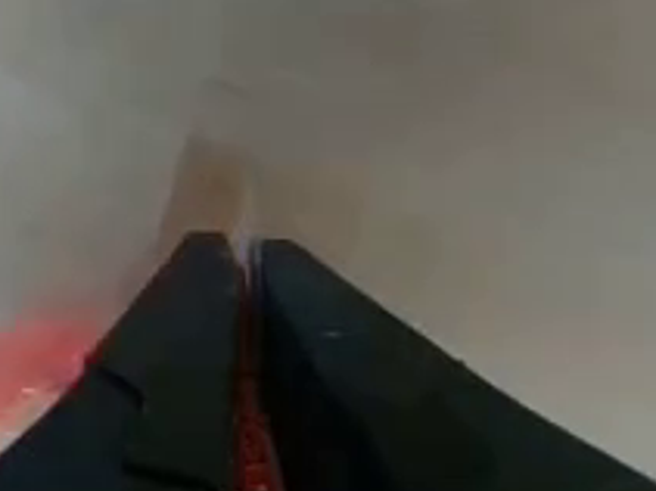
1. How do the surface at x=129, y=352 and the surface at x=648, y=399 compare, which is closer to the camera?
I'd say the surface at x=129, y=352.
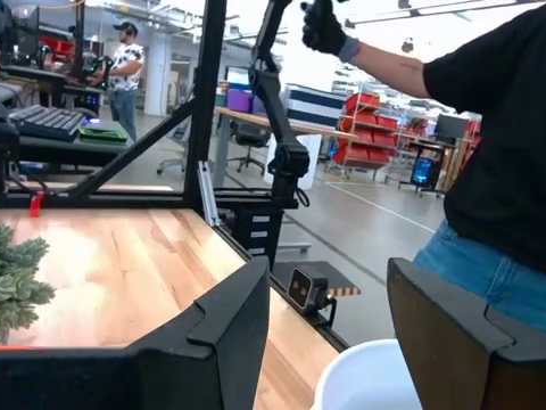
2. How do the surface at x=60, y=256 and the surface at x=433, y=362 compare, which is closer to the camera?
I'd say the surface at x=433, y=362.
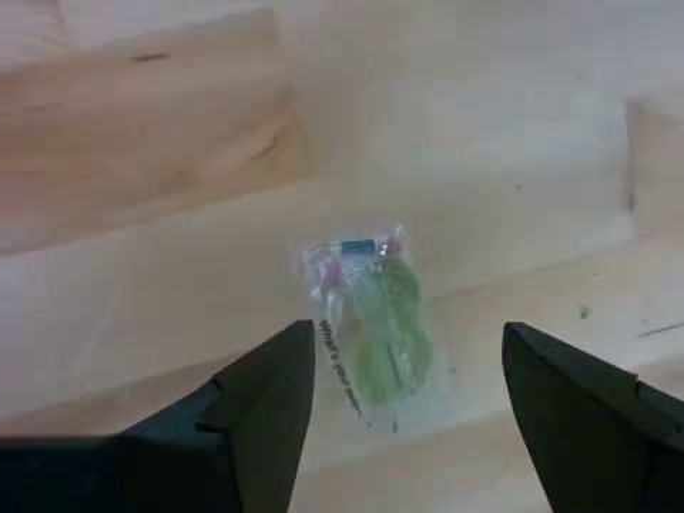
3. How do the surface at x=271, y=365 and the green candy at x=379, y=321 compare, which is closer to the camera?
I'd say the surface at x=271, y=365.
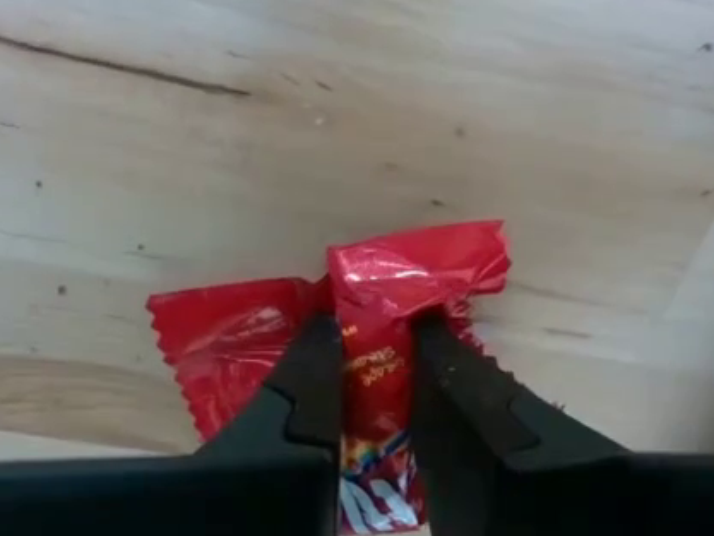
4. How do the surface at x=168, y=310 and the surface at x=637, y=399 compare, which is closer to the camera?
I'd say the surface at x=168, y=310.
